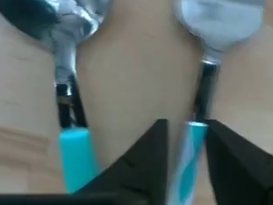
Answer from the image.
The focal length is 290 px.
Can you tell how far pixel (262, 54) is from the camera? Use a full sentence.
From where the picture was taken, pixel (262, 54) is about 93 mm away.
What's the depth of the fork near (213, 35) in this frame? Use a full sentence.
The fork near (213, 35) sits 86 mm from the camera.
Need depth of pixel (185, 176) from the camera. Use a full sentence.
The estimated depth of pixel (185, 176) from the camera is 104 mm.
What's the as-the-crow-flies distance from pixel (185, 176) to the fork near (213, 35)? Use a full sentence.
distance from pixel (185, 176) to the fork near (213, 35) is roughly 51 mm
